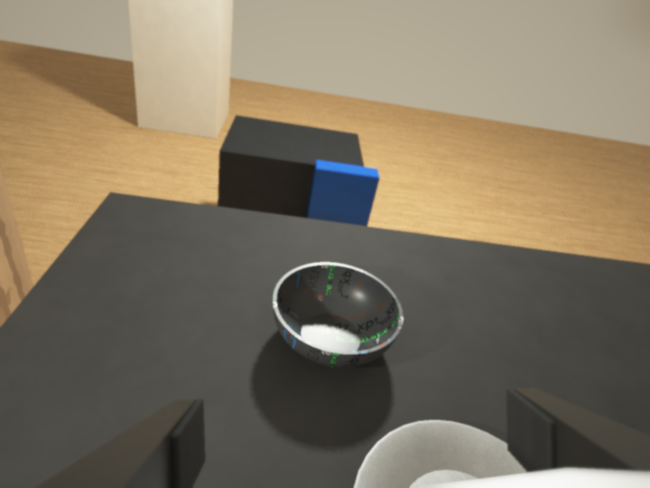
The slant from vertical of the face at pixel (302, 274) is 8 degrees.
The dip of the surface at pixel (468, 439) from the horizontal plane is 16 degrees.
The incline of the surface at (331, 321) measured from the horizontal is 0 degrees.
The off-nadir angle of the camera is 56 degrees.
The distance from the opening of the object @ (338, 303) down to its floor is 0.052 metres.
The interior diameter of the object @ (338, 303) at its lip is 0.141 metres.
